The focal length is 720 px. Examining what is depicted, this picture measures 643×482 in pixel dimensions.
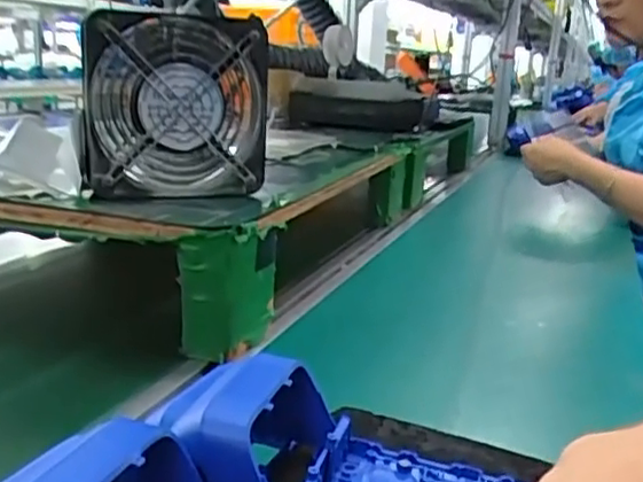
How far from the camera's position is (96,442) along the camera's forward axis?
266mm

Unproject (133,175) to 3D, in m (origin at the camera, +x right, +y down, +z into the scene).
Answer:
(-0.159, -0.056, 0.611)

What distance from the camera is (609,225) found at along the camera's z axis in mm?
1169

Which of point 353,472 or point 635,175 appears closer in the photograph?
point 353,472

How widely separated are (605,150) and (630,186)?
8.07 inches

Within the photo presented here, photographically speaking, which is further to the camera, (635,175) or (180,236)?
(635,175)

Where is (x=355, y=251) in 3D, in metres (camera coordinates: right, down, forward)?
(0.043, 0.014, 0.903)

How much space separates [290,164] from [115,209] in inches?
14.87

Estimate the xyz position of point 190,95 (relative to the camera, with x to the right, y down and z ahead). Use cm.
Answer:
(-11.0, -12.2, 61.1)

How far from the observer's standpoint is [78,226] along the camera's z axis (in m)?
0.56

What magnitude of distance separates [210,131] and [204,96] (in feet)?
0.10

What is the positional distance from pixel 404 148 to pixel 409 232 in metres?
0.14

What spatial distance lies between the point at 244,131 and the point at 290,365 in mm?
318

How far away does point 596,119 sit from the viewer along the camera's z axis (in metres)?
2.58

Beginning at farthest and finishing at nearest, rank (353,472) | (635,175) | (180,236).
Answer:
(635,175)
(180,236)
(353,472)

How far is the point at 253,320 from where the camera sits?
586 mm

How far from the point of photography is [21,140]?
0.62 m

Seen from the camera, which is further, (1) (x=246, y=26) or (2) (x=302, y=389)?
(1) (x=246, y=26)

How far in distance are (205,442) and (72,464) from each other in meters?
0.06

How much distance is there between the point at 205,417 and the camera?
0.30m

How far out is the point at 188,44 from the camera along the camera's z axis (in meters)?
0.59

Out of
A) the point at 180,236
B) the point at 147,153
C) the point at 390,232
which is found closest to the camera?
the point at 180,236

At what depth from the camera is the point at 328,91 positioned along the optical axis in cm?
141.0
